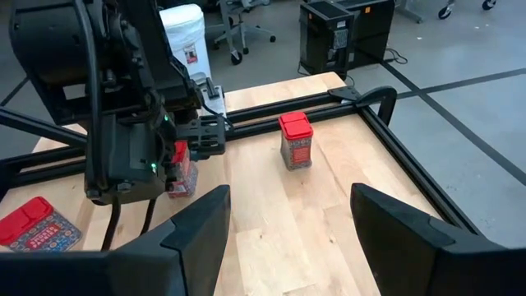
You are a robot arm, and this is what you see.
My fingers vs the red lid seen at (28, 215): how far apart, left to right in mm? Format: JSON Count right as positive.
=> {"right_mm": -332}
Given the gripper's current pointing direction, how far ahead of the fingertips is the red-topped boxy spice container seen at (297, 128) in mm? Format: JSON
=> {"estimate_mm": 323}
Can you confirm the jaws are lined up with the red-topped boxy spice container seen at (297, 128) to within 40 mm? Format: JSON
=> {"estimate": false}
